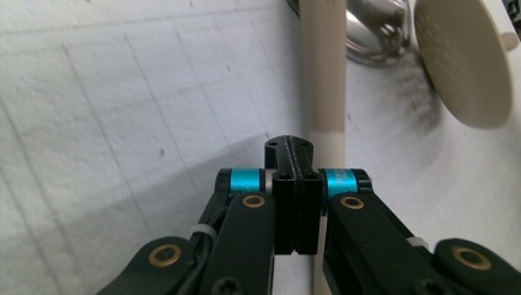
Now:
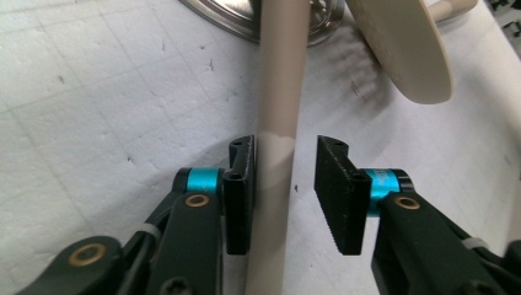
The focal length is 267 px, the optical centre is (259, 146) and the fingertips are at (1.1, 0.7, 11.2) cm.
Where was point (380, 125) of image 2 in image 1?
[431, 142]
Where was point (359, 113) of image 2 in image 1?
[416, 129]
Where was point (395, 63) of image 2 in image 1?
[460, 91]
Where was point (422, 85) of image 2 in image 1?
[482, 111]
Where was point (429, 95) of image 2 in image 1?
[485, 121]
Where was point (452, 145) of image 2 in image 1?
[486, 169]
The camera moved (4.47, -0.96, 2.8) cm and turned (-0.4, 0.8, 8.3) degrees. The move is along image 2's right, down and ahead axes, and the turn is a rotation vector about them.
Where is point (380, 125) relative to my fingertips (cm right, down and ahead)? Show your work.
Match in image 1: (431, 142)
Lens distortion: small
Without the rotation = (431, 142) rotated by (0.4, -0.8, -8.3) degrees = (423, 116)
Parallax in x = 423 - 380 = 43 px
Pixels from centre = 423 - 259 = 164 px
Depth = (focal length * move right - pixels from centre * move ahead) / parallax = (267 * 4.47 - 164 * 2.8) / 43 = (1193.49 - 459.2) / 43 = 734.29 / 43 = 17.1 cm
Right of the camera = (x - centre x) * depth / focal length = (380 - 259) * 17.1 / 267 = 7.7 cm
Down from the camera = (y - centre y) * depth / focal length = (125 - 146) * 17.1 / 267 = -1.3 cm
From the fingertips = (right, down, depth) - fingertips = (7.7, -1.3, 17.1) - (1.1, 0.7, 11.2) = (6.6, -2.0, 5.9) cm
Between the fingers? no
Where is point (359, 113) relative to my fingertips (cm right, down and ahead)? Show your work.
Match in image 1: (416, 129)
Lens distortion: small
Without the rotation = (416, 129) rotated by (0.4, -0.8, -8.3) degrees = (407, 105)
Parallax in x = 407 - 359 = 48 px
Pixels from centre = 407 - 259 = 148 px
Depth = (focal length * move right - pixels from centre * move ahead) / parallax = (267 * 4.47 - 148 * 2.8) / 48 = (1193.49 - 414.4) / 48 = 779.09 / 48 = 16.2 cm
Right of the camera = (x - centre x) * depth / focal length = (359 - 259) * 16.2 / 267 = 6.1 cm
Down from the camera = (y - centre y) * depth / focal length = (113 - 146) * 16.2 / 267 = -2.0 cm
From the fingertips = (right, down, depth) - fingertips = (6.1, -2.0, 16.2) - (1.1, 0.7, 11.2) = (5.0, -2.7, 5.0) cm
Between the fingers? no
